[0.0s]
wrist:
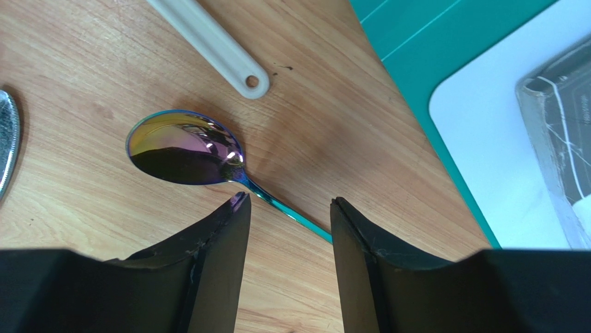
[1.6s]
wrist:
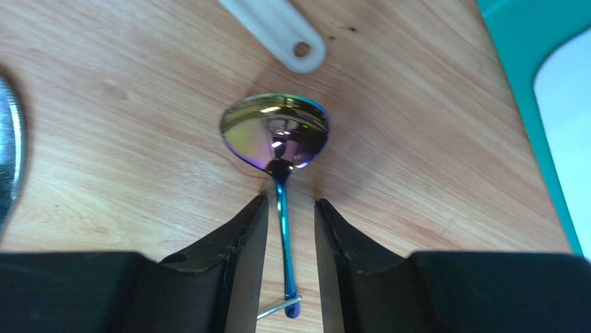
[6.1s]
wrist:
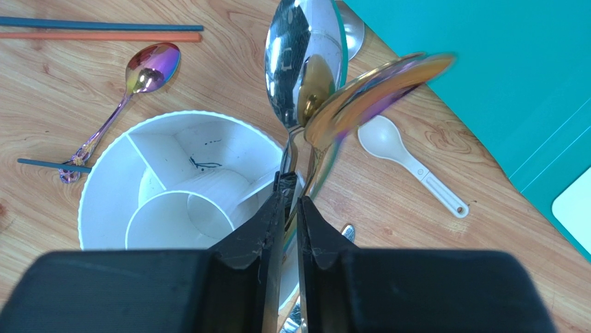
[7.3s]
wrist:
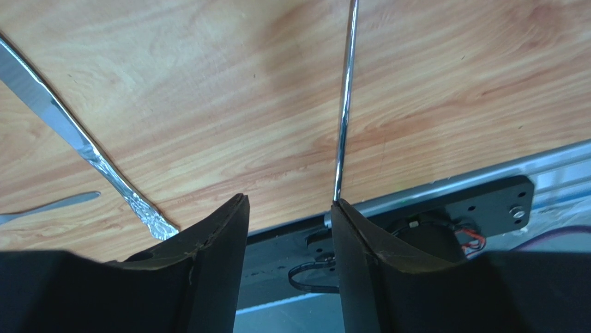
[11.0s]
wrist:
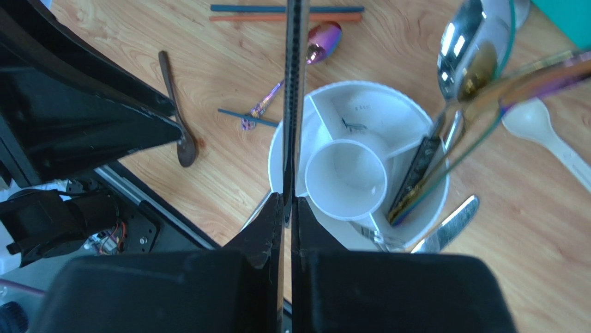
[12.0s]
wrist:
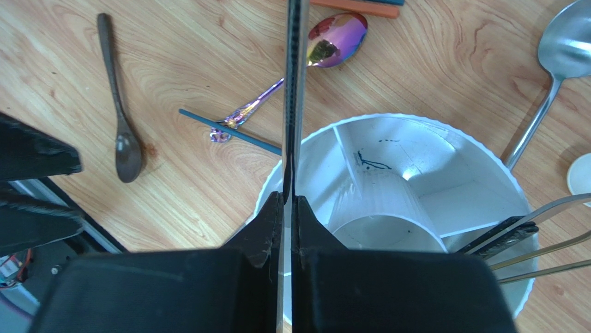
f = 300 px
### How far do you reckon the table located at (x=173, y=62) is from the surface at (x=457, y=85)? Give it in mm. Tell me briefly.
roughly 244 mm

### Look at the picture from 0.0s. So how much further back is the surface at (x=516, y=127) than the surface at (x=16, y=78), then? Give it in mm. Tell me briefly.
Close to 31 mm.

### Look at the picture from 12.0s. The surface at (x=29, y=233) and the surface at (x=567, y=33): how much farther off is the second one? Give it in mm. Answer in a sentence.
The surface at (x=567, y=33) is farther by 96 mm.

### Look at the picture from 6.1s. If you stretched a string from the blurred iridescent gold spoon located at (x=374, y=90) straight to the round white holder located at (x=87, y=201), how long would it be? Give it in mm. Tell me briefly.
About 180 mm, straight-line.

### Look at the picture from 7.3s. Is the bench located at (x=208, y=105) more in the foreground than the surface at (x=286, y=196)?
yes

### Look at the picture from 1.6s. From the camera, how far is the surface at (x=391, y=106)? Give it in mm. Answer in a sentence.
Its depth is about 117 mm.

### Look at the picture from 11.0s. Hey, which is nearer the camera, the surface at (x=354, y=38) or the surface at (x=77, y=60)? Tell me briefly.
Should be the surface at (x=77, y=60).

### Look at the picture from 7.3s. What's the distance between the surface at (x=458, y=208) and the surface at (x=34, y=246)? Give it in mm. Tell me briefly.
Somewhere around 398 mm.

